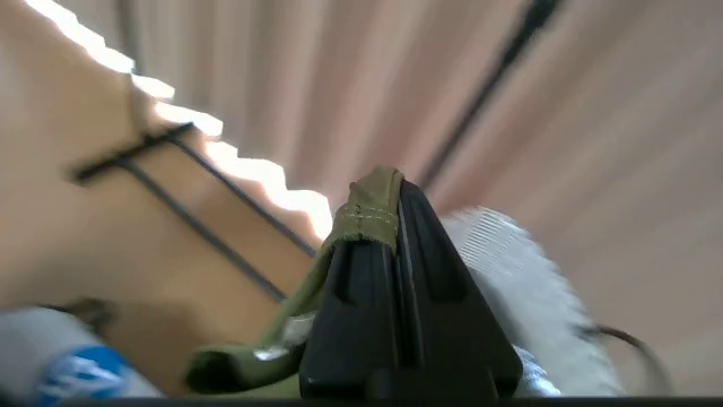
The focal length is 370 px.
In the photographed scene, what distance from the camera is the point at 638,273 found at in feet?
2.392

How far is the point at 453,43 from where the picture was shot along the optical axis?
62.8 centimetres

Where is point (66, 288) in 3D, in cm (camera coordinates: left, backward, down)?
(59.9, -74.3, 17.2)

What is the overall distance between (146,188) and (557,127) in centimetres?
92.7

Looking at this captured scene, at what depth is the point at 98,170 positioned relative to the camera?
35.62 inches

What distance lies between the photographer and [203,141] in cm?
104.7

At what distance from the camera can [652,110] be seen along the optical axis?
54.4cm

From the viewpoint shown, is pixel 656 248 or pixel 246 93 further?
pixel 246 93

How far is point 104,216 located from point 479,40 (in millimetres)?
880

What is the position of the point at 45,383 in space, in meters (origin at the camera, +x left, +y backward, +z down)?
(0.409, -0.475, 0.234)

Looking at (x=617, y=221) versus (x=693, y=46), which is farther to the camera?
(x=617, y=221)

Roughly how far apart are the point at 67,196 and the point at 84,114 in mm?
269

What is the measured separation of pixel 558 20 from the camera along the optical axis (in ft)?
1.755

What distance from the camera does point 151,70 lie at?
104.1cm

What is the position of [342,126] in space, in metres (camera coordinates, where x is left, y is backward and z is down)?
(0.037, -0.857, -0.183)

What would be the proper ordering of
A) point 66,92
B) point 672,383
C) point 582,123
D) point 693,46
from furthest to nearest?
point 66,92 → point 672,383 → point 582,123 → point 693,46

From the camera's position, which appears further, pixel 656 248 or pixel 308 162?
pixel 308 162

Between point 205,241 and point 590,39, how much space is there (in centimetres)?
86.0

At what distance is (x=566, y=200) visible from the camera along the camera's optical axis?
2.345 ft

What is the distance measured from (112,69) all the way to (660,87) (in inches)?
52.69

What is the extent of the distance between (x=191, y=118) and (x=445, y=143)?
0.742 meters

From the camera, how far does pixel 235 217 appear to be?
94.6cm

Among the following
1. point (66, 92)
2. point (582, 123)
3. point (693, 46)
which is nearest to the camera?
point (693, 46)
